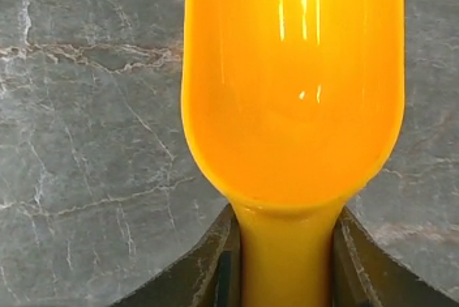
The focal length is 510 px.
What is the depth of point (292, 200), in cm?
12.3
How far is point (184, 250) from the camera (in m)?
0.22
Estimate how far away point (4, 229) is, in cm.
19.9
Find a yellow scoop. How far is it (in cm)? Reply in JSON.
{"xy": [294, 47], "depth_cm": 12.6}
